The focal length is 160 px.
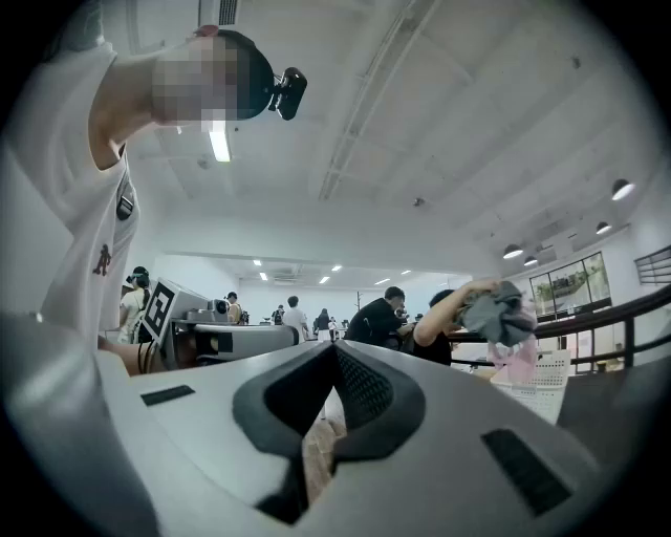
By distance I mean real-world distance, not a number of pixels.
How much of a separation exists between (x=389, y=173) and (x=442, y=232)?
7.902 feet

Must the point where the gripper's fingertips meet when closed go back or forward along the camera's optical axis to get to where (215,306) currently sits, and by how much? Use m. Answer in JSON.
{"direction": "forward", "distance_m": 0.077}

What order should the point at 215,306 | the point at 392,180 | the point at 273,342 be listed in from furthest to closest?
the point at 392,180 > the point at 215,306 > the point at 273,342

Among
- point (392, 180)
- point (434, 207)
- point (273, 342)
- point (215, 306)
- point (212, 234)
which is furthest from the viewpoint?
point (434, 207)

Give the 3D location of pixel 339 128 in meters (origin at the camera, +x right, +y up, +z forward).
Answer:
(0.035, 1.757, 1.653)

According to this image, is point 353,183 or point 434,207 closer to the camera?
point 353,183

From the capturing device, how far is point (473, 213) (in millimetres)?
3243

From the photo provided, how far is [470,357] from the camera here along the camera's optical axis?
2.788 metres

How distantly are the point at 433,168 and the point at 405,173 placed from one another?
0.538 meters

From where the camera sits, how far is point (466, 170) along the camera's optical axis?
221.7 cm

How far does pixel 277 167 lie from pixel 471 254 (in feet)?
18.221

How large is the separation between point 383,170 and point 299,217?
5.608 ft

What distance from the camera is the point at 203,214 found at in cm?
223.9

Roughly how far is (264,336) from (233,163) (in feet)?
9.652

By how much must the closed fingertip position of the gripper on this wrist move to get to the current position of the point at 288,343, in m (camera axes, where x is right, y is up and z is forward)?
(-0.041, -0.027, 0.041)

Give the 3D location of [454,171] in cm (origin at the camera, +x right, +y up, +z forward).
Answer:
(222.6, 176.4, 229.7)

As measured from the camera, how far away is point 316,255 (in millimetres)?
2681

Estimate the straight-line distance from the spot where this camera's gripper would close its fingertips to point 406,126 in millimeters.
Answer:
2714

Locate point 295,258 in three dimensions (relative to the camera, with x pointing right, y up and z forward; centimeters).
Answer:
(-68.3, 10.6, 255.2)

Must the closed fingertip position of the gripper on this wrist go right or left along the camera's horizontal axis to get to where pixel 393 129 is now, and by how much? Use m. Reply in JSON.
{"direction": "right", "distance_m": 0.810}

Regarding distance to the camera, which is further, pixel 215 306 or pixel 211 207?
pixel 211 207

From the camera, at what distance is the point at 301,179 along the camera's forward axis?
2509 mm

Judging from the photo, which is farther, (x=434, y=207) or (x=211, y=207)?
(x=434, y=207)

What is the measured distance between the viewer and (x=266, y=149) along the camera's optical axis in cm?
188.2

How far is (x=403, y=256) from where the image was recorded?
10.694 feet

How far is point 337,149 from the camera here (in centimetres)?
193.5

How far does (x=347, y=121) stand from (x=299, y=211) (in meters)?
1.670
